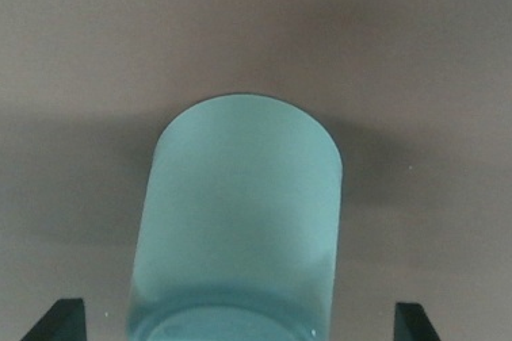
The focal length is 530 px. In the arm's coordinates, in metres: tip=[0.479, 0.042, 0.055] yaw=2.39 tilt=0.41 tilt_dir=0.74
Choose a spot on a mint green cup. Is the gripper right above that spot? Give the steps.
Mint green cup: at (236, 253)
Spot straight below the gripper: (245, 314)
Offset right in the picture ≈ 0.000 m
Offset up in the picture ≈ 0.035 m
Picture right, in the arm's axes = (cos(yaw), sin(yaw)) = (cos(2.39), sin(2.39)) = (-0.731, 0.683)
Picture up, in the arm's axes = (-sin(yaw), cos(yaw)) = (-0.683, -0.731)
Move = offset right × picture right + offset up × picture up = 0.000 × (-0.731, 0.683) + 0.035 × (-0.683, -0.731) = (-0.024, -0.026) m
Target = tip + move = (0.479, 0.042) + (-0.024, -0.026) = (0.455, 0.016) m
Distance to move = √((-0.024)² + (-0.026)²) = 0.035 m
Lined up (within 0.02 m)? 0.035 ≥ 0.02, so no
